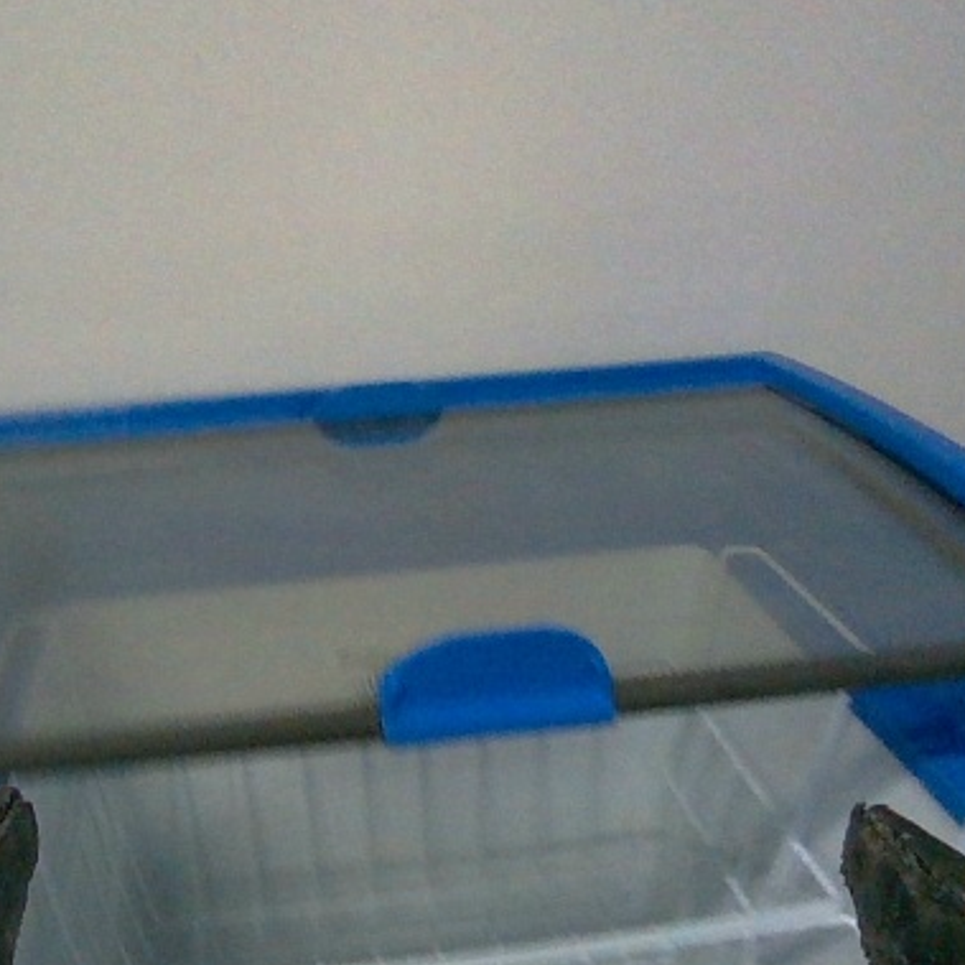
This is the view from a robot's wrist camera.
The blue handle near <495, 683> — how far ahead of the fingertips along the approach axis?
About 20.4 cm

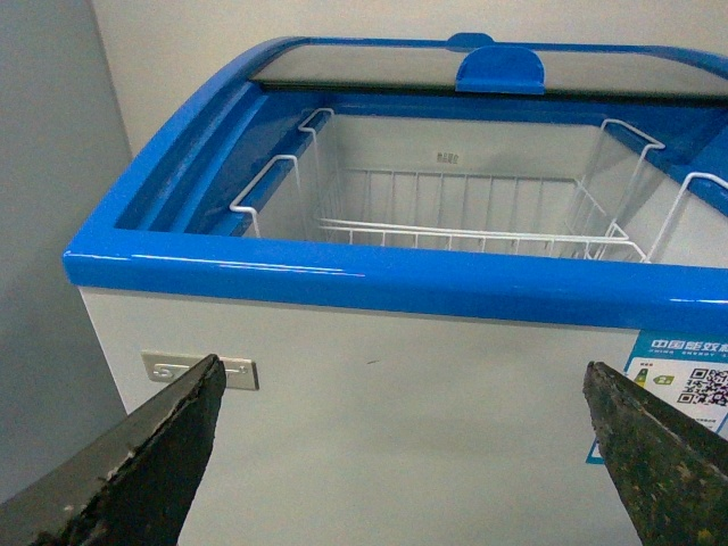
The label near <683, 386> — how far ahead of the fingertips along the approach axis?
About 10.3 cm

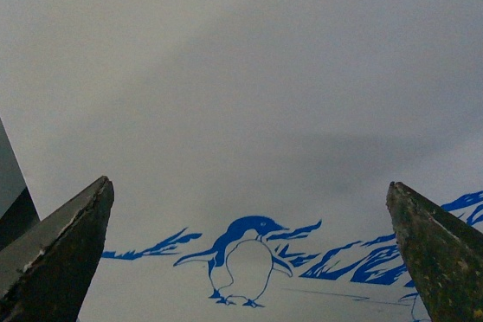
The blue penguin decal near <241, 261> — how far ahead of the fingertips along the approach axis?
About 11.0 cm

